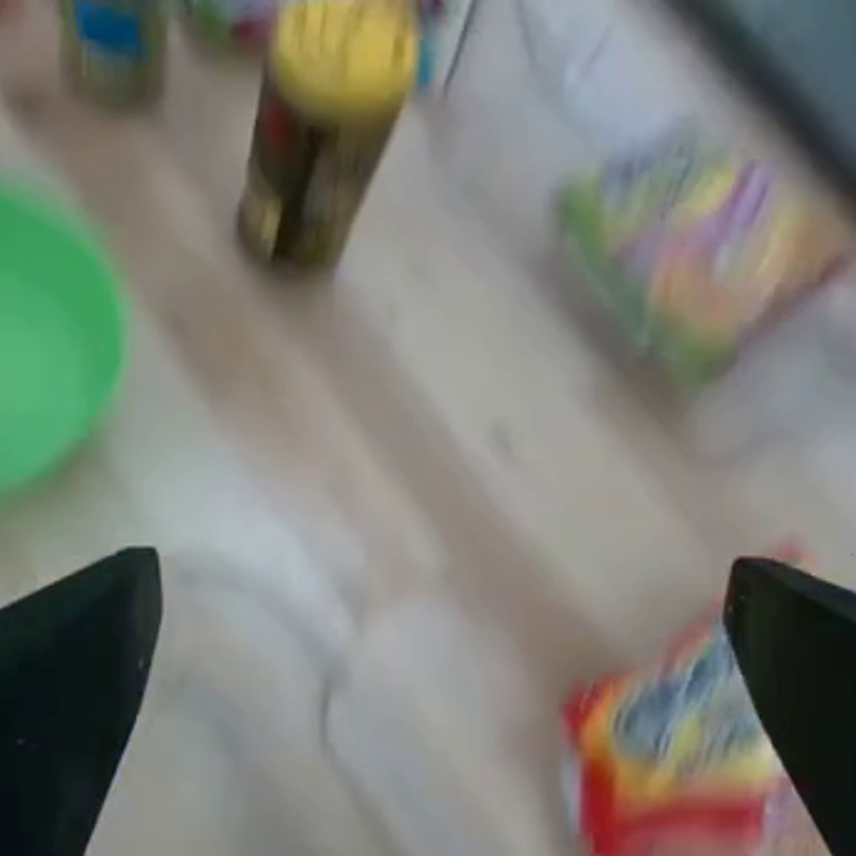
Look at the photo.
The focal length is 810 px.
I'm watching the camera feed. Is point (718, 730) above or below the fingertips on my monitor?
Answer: below
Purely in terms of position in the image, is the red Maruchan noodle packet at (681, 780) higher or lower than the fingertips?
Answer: lower
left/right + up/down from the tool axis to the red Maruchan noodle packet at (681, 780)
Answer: right by 92 millimeters and down by 144 millimeters
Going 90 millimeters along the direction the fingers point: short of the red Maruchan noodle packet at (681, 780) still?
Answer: yes
